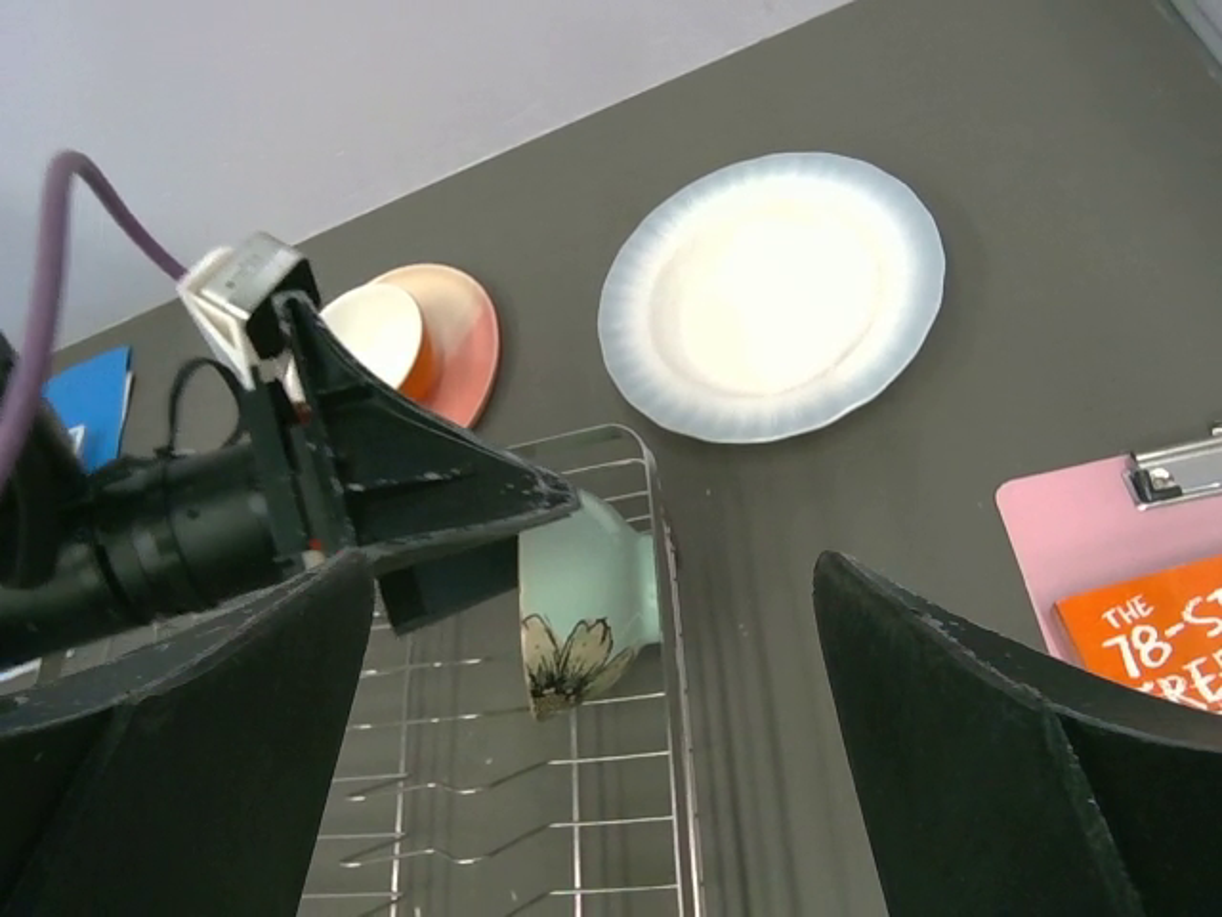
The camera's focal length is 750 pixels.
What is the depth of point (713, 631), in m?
0.420
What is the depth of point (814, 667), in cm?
39.2
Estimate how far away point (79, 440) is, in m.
0.688
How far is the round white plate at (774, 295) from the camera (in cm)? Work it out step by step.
Actual size ≈ 20.6 cm
Edges: (602, 344), (941, 251)
Apparent size = √((941 - 602)² + (344 - 251)²) = 352 px
Distance = focal length × actual size / apparent size = 750 × 20.6 / 352 = 43.9 cm
